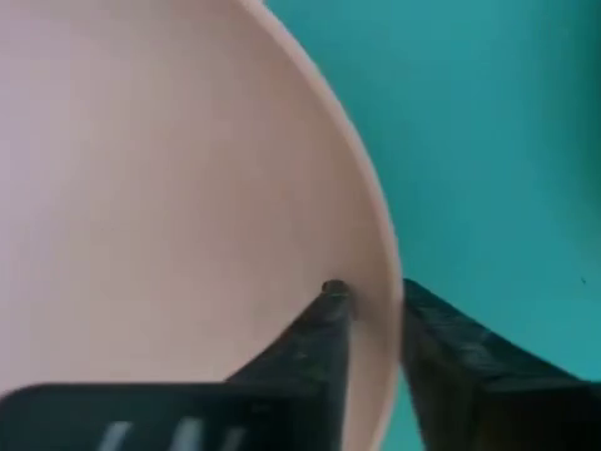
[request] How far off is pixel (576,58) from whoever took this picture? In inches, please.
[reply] 4.1in.
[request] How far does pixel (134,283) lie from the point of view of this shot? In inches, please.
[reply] 5.0in.
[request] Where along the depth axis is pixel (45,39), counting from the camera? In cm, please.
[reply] 9.8cm.
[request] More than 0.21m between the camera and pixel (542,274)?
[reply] No.
